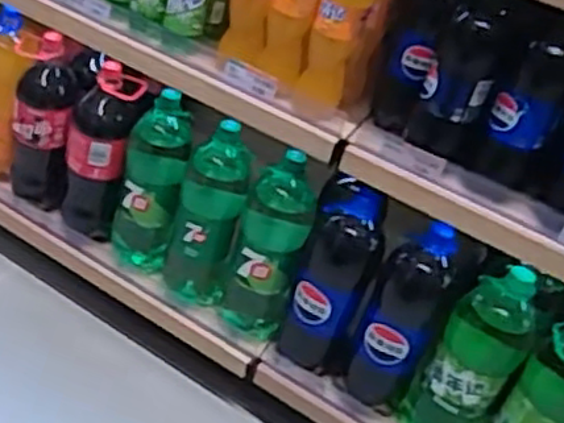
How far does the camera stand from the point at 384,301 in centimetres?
120.1

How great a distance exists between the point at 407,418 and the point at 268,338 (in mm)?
236

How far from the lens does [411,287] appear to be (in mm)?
1187

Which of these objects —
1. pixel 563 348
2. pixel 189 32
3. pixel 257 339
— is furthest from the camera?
pixel 257 339

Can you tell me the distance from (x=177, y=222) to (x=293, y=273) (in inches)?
8.14

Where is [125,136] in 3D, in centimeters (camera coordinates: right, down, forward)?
(-25.6, -12.2, 131.5)

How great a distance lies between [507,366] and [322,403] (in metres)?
0.274

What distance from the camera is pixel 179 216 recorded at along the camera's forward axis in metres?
1.307

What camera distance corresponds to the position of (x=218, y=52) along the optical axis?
3.879 ft

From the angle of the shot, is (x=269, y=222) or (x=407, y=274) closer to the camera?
(x=407, y=274)

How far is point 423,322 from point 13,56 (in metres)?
0.812

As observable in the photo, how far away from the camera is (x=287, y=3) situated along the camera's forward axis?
1090mm

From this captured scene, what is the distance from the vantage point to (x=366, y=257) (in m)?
1.194

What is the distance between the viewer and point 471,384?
115.9 cm

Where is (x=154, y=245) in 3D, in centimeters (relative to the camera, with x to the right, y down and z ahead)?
(-21.8, 5.9, 138.6)

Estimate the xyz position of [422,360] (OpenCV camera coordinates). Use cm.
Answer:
(18.9, 20.6, 120.0)

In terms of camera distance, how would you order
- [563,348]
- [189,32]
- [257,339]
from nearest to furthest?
1. [563,348]
2. [189,32]
3. [257,339]

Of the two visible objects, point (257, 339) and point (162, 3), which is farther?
point (257, 339)

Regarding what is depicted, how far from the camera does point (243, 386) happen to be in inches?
55.42

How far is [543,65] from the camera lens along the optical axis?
1014 millimetres

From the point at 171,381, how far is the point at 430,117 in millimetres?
650

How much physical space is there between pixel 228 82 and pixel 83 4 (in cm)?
28.2
